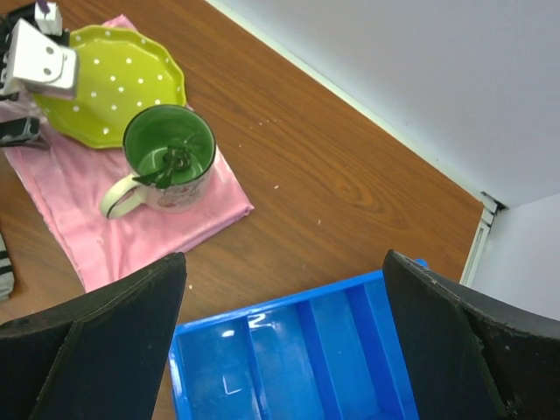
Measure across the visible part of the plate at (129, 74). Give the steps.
True size ~ 19.4 cm
Opposite edges: (49, 120), (162, 46)
Apparent size = sqrt((162 - 49)**2 + (120 - 46)**2) = 135 px
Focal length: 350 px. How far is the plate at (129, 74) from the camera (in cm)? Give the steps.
Distance from the camera = focal length * true size / apparent size = 350 * 19.4 / 135 = 50.3 cm
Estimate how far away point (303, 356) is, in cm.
46.8
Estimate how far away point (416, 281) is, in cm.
11.3
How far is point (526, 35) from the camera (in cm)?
43.8
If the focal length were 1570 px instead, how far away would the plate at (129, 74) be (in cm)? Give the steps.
Distance from the camera = focal length * true size / apparent size = 1570 * 19.4 / 135 = 225.6 cm
